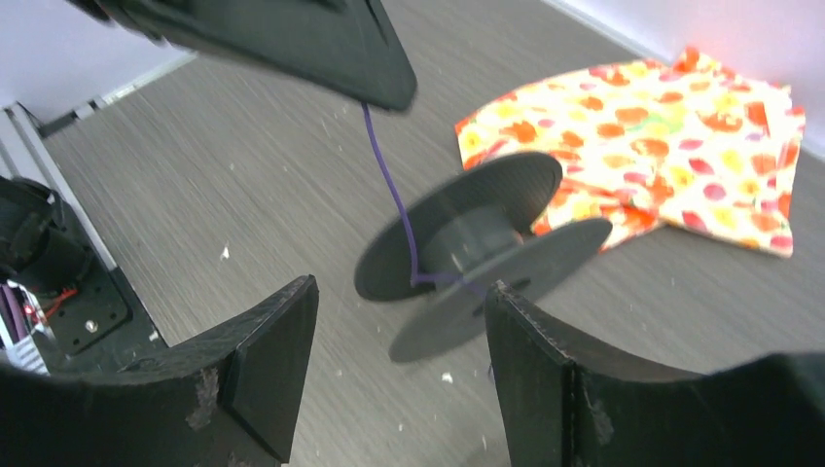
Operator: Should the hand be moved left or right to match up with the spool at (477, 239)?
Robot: Right!
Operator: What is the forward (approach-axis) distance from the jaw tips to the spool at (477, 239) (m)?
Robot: The spool at (477, 239) is 0.119 m ahead.
